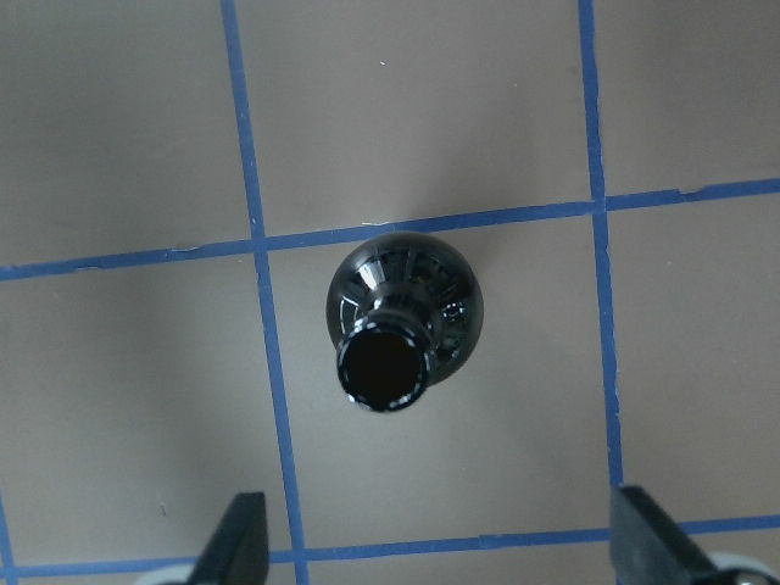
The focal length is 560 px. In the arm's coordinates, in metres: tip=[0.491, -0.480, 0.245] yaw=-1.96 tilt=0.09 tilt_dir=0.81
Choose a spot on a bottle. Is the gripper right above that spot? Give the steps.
Bottle: at (407, 347)
Going straight down, the gripper lands at: (440, 352)
Error right in the picture ≈ -0.007 m
Error up in the picture ≈ 0.044 m
Picture right, in the arm's axes = (cos(yaw), sin(yaw)) = (cos(-1.96), sin(-1.96)) = (-0.379, -0.925)
Picture up, in the arm's axes = (-sin(yaw), cos(yaw)) = (0.925, -0.379)
Move = error right × picture right + error up × picture up = -0.007 × (-0.379, -0.925) + 0.044 × (0.925, -0.379) = (0.043, -0.010) m
Goal = tip + move = (0.491, -0.480) + (0.043, -0.010) = (0.534, -0.490) m
Distance to move = √(0.043² + (-0.010)²) = 0.044 m
Lined up (within 0.02 m)? 0.044 ≥ 0.02, so no
